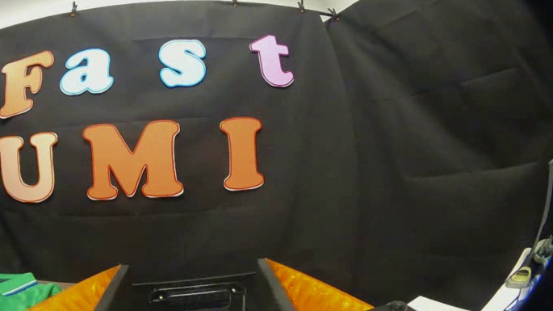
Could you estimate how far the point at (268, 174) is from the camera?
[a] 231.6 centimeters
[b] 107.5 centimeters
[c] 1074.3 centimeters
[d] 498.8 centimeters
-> b
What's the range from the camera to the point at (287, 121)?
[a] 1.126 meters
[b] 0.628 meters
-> a
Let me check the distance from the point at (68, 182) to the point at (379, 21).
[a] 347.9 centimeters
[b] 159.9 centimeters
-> b
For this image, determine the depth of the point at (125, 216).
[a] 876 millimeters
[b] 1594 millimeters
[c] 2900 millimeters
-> a
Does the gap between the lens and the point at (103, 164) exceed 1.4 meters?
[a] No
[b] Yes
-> a
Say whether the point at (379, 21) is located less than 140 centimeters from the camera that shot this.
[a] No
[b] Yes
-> b
